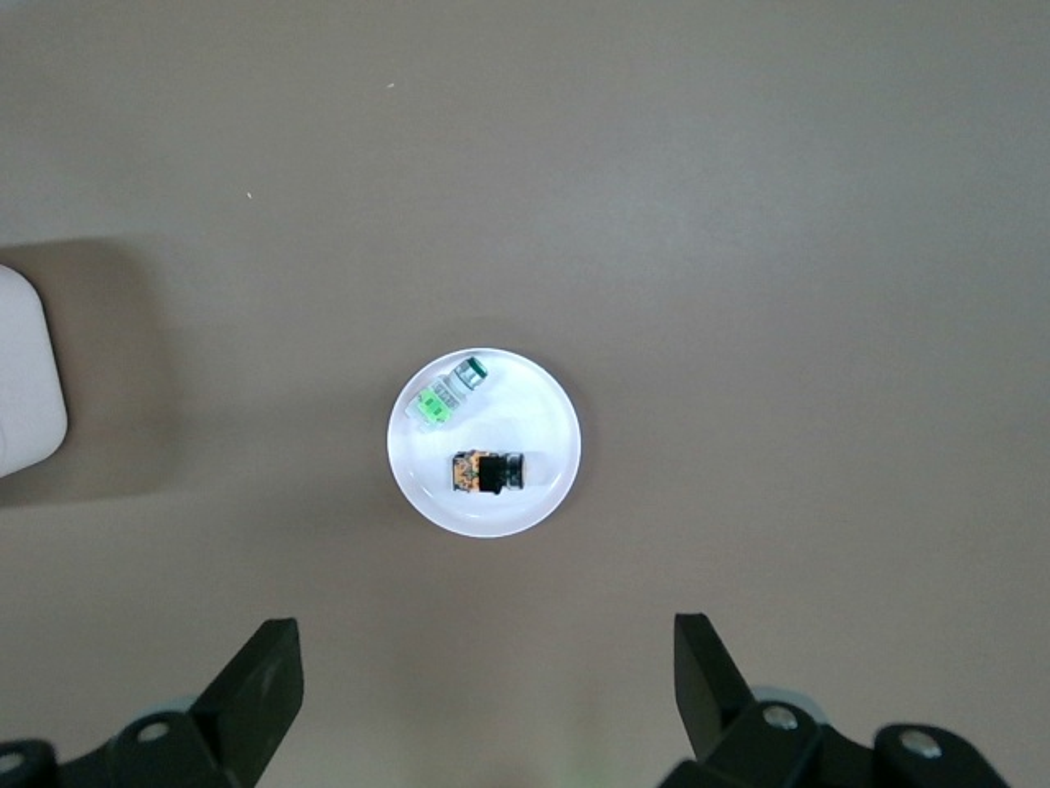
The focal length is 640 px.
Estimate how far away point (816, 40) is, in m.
0.551
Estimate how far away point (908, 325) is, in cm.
58.7
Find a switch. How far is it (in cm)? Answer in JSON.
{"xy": [488, 471], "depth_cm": 59.7}
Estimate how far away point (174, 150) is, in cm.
58.8
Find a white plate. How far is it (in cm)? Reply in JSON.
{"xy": [542, 493], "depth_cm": 62.0}
